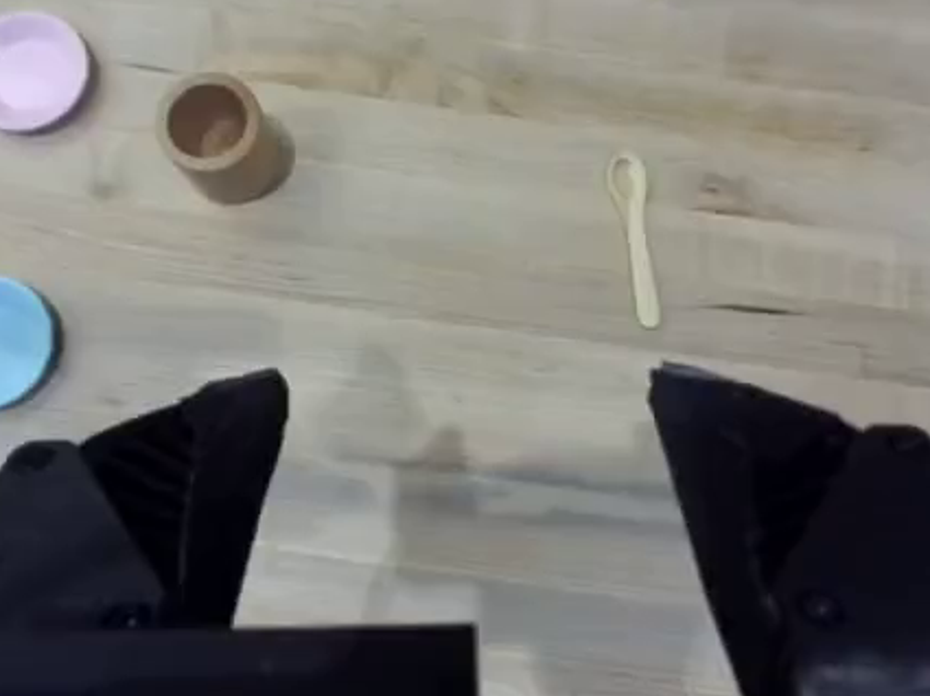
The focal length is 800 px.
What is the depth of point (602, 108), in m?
0.512
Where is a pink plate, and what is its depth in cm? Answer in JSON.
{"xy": [22, 64], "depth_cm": 49.8}
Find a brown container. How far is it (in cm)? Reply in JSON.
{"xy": [226, 145], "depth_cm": 48.3}
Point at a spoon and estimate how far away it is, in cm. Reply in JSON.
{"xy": [624, 176], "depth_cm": 50.5}
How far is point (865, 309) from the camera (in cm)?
49.6
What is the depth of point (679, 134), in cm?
51.1
